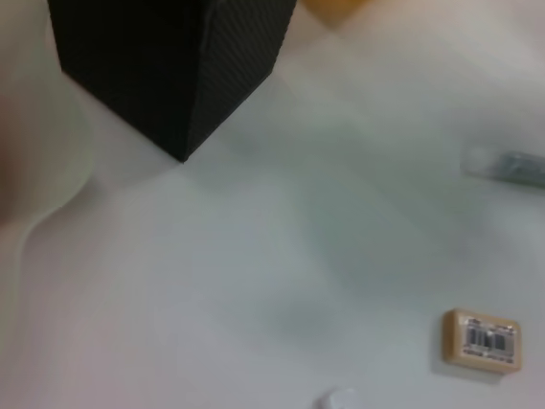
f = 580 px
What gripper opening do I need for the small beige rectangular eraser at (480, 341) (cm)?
2.3 centimetres
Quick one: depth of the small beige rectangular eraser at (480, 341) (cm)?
25.0 centimetres
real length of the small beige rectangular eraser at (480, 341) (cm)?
3.3 centimetres
